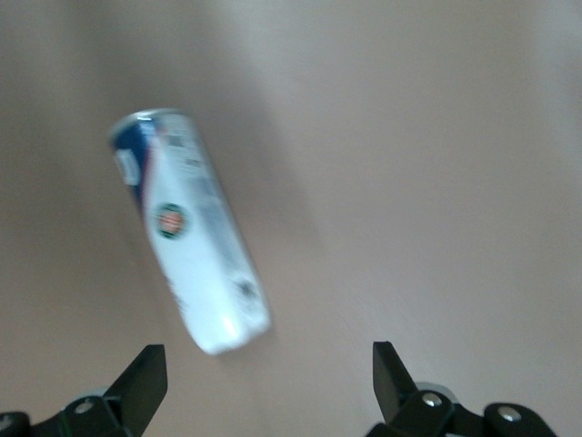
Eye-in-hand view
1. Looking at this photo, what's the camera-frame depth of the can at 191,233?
10.9 inches.
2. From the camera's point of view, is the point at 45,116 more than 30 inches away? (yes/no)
No.
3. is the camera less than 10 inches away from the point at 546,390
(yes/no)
No.
